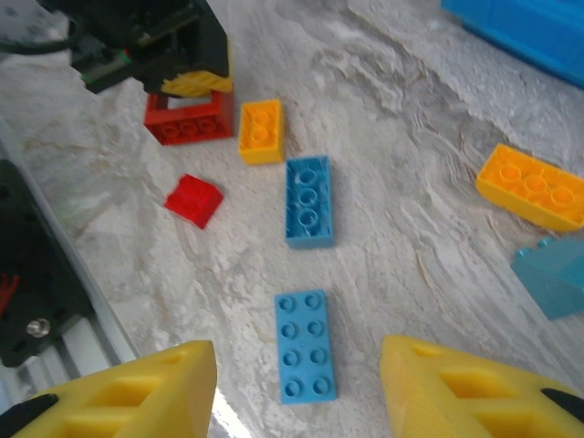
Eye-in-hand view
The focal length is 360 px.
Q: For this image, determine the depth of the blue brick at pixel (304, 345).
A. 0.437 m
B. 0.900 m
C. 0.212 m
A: C
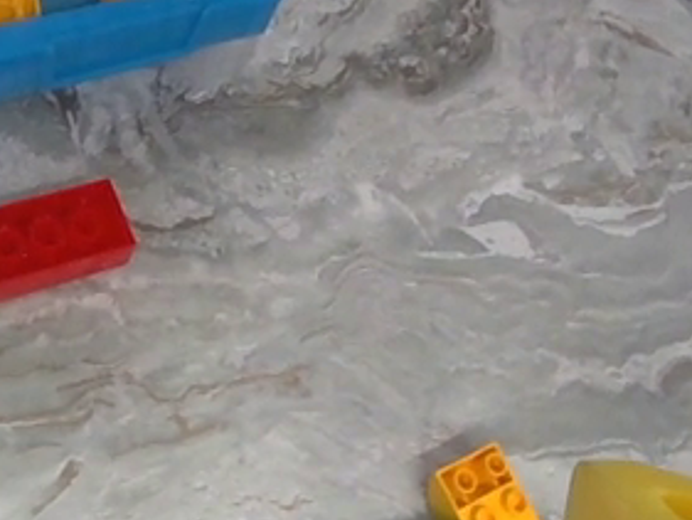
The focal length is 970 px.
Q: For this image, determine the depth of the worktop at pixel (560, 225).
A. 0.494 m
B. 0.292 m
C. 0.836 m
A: A
